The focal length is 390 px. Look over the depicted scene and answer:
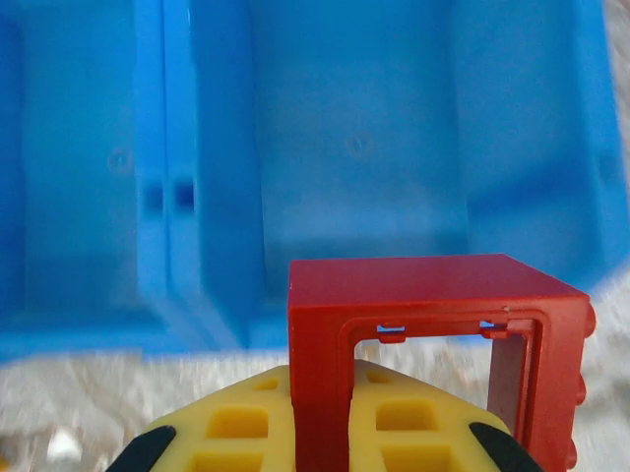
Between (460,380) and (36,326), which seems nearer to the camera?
(36,326)

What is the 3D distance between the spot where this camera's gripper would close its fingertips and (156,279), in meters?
0.067

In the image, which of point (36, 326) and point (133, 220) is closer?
point (36, 326)

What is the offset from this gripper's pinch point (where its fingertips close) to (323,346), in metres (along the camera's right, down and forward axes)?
(0.000, -0.015, -0.022)

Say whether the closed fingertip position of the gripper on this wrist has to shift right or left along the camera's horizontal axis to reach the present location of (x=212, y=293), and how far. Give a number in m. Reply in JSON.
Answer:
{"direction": "left", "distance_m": 0.037}

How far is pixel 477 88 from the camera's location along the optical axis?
0.672ft

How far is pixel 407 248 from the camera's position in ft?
0.764

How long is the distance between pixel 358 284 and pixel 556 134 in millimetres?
113

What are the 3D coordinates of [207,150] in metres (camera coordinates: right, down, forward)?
(-0.040, -0.031, 0.140)

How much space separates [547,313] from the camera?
0.241 ft

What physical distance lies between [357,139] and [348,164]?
0.017m

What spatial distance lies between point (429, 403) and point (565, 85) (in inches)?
5.01

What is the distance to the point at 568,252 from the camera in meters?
0.140

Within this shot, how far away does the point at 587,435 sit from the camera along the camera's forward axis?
22.4 cm

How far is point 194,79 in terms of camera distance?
132 mm

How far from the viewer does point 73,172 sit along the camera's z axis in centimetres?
24.4

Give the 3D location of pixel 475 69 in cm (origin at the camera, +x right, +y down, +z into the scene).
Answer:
(8.6, -9.0, 20.4)

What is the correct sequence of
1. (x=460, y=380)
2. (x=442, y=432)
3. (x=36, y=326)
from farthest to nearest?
(x=460, y=380) → (x=36, y=326) → (x=442, y=432)

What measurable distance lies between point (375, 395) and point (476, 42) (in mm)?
198

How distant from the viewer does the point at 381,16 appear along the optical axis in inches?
9.54

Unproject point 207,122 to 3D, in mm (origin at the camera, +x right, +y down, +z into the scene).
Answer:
(-40, -42, 141)

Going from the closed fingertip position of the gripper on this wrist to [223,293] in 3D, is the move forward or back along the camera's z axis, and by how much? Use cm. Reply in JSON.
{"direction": "forward", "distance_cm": 5.3}

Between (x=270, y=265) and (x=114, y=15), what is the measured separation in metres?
0.194

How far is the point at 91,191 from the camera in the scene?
0.243 meters

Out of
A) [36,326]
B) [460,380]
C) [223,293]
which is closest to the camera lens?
[223,293]

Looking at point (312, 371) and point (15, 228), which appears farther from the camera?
point (15, 228)

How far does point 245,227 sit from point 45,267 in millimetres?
145
